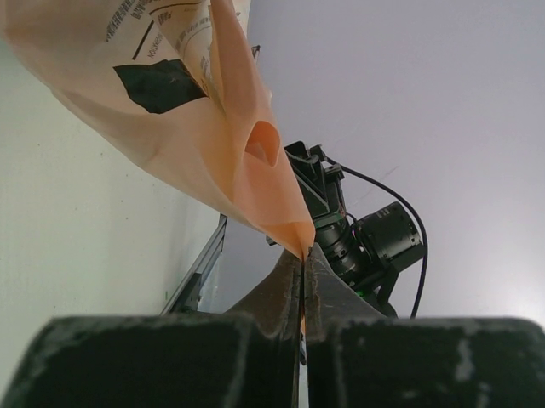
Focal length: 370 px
Between pixel (x=504, y=275) and pixel (x=521, y=36), the one more in the foreground is pixel (x=521, y=36).
The photo places pixel (x=530, y=19) at a depth of 576mm.
The z-distance from the camera to pixel (x=272, y=210) is 116mm.
